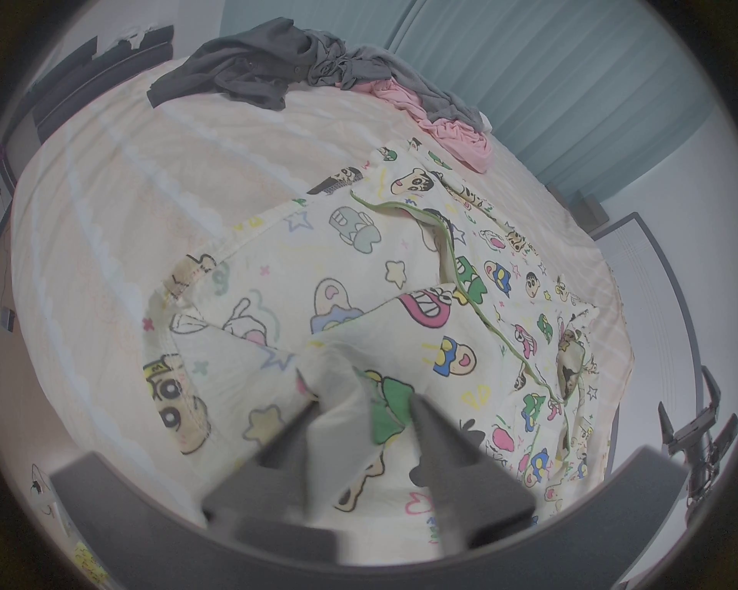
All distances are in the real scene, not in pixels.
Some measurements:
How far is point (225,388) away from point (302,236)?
4.4 inches

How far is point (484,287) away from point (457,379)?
3.9 inches

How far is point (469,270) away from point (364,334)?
5.2 inches

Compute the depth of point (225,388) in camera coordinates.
3.5 inches

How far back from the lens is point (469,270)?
7.1 inches

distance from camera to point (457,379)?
5.7 inches

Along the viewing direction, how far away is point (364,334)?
4.4 inches

